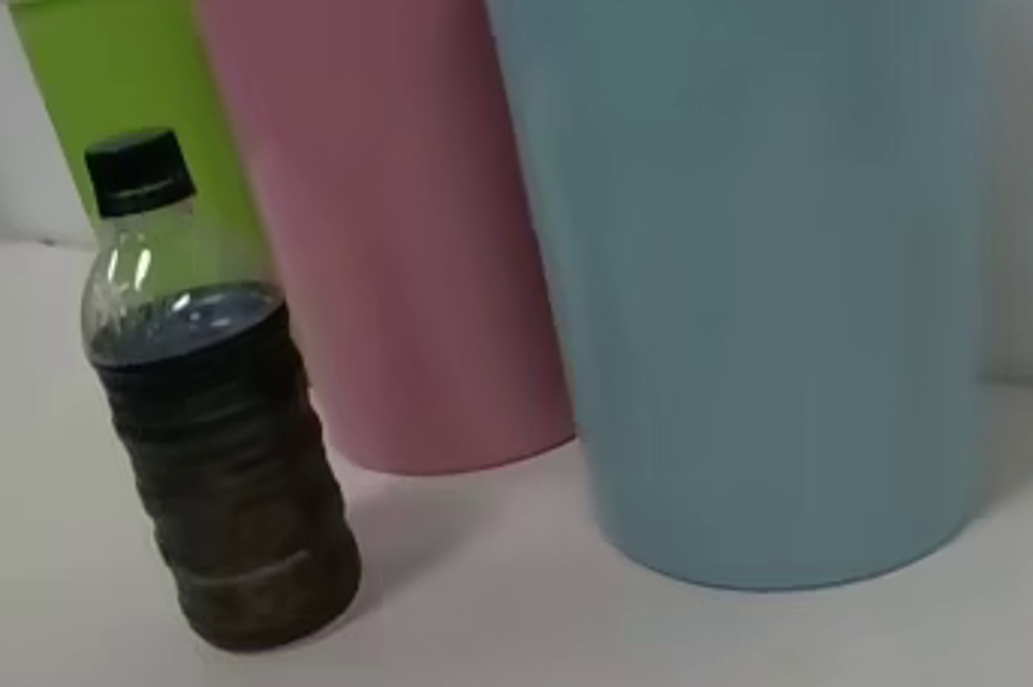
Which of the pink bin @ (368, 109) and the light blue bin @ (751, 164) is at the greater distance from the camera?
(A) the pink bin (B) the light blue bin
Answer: A
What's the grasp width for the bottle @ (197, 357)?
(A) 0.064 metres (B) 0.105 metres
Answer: A
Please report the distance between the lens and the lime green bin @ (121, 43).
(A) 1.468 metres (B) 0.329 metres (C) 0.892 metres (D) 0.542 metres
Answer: D
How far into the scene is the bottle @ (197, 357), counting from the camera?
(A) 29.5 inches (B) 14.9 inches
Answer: B
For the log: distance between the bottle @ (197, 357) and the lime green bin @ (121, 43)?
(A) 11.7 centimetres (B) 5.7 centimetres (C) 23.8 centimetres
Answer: C
